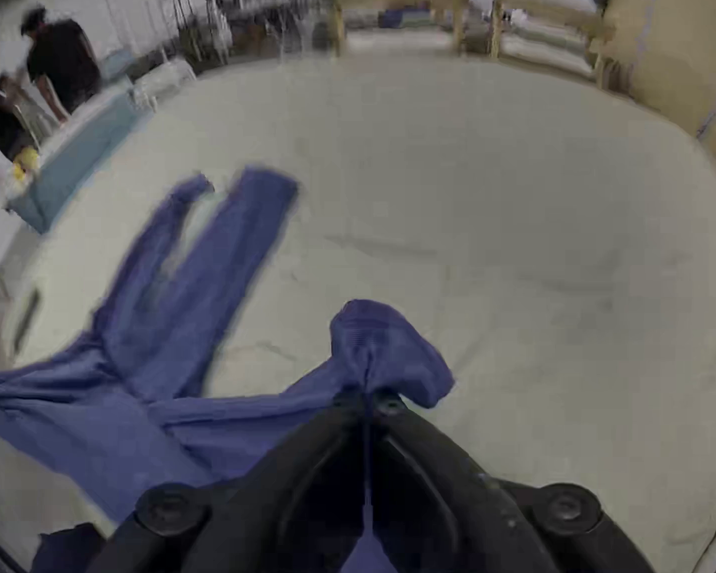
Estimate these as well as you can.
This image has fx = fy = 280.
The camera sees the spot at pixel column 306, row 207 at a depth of 40 centimetres.
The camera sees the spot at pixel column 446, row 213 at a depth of 36 centimetres.
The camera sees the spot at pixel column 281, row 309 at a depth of 31 centimetres.
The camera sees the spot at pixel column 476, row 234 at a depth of 33 centimetres.
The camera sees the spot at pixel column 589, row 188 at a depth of 35 centimetres.
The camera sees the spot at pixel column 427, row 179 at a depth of 40 centimetres.
